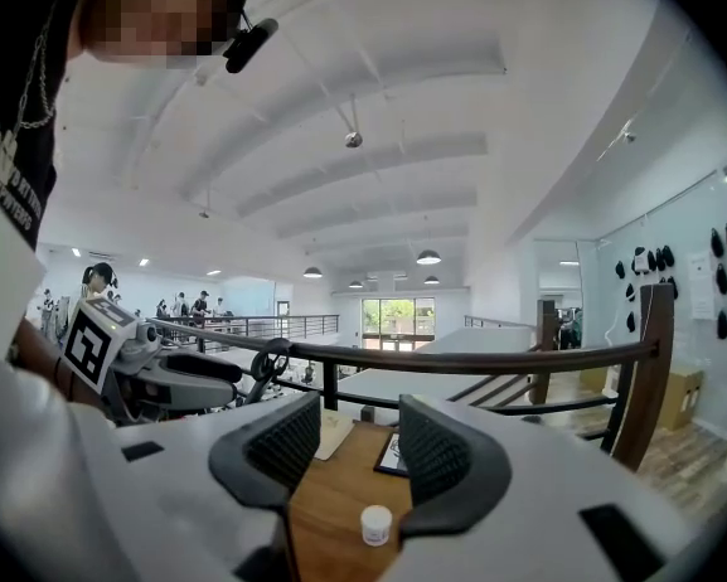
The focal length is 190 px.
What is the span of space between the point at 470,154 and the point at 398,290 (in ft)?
14.015

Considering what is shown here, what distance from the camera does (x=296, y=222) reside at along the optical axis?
4.907m

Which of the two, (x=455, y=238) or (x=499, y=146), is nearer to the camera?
(x=499, y=146)

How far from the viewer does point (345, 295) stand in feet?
20.250

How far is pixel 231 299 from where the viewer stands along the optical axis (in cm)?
465.9

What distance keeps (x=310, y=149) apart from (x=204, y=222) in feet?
10.630

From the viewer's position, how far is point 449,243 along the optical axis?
5.524 metres

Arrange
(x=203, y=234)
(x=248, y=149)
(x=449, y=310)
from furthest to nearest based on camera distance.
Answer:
(x=449, y=310)
(x=203, y=234)
(x=248, y=149)

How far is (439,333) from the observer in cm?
573.7

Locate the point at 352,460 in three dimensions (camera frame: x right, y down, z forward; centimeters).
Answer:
(-3.4, 51.0, 45.4)

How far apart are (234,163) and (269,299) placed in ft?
12.022

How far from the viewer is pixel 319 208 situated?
4347mm

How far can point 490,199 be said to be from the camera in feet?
9.049

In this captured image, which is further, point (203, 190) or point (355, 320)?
point (355, 320)

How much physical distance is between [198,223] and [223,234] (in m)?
0.684

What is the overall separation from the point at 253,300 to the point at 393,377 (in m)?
4.585

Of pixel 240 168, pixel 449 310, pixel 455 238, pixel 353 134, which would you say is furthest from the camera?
pixel 449 310

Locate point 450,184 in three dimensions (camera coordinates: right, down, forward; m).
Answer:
(1.758, -2.175, 3.412)

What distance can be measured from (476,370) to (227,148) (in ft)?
12.835

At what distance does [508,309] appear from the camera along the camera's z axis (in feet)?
9.454

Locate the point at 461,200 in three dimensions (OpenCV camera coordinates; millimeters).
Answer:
(2198, -2037, 3799)

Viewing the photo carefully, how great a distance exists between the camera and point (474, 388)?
173.0 centimetres

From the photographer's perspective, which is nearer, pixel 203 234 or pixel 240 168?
pixel 240 168
